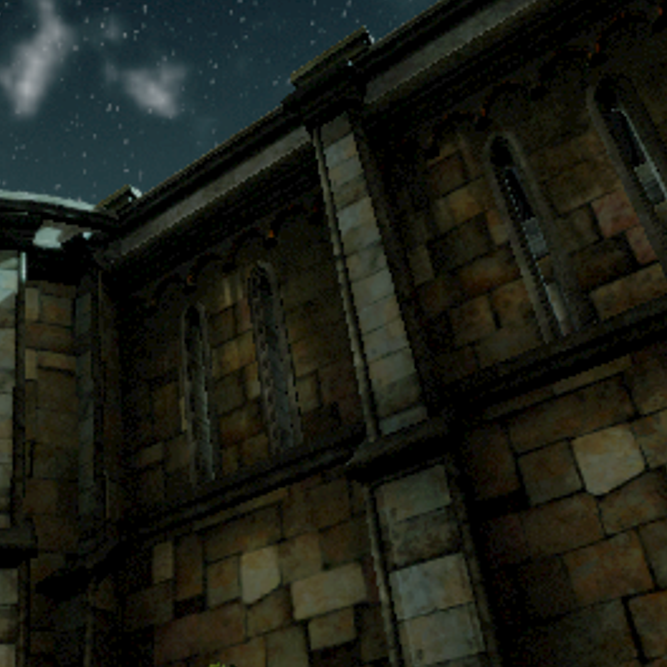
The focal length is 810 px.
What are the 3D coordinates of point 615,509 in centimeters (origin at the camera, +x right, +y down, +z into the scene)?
(197, 130, 609)

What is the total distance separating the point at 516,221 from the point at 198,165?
14.0ft

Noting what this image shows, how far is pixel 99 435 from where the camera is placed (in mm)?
8656

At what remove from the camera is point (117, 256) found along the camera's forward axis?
10542mm

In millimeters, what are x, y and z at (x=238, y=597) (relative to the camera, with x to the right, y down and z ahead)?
(-878, 2440, 7147)

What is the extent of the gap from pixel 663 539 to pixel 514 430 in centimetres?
144

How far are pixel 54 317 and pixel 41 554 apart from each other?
10.6ft

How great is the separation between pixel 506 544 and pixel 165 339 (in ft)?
16.1

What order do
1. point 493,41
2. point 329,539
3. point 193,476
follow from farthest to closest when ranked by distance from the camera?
point 493,41, point 193,476, point 329,539

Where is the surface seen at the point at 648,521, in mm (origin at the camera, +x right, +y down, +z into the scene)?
(2139, 1351, 5928)

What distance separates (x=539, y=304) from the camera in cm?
741

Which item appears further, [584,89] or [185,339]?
[185,339]

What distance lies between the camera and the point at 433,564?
19.2 ft

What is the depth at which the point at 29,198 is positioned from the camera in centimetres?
1027

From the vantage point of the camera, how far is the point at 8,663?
20.9ft

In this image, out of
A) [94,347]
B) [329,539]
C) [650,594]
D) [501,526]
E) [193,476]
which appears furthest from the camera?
[94,347]

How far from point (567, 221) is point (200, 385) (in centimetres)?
404

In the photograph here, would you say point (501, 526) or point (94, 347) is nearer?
point (501, 526)

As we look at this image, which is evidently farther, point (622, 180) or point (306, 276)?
point (306, 276)

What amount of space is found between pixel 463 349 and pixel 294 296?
2130 mm

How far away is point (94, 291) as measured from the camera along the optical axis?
9957 millimetres

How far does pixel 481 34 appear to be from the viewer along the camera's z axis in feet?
29.5

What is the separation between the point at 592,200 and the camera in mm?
7740
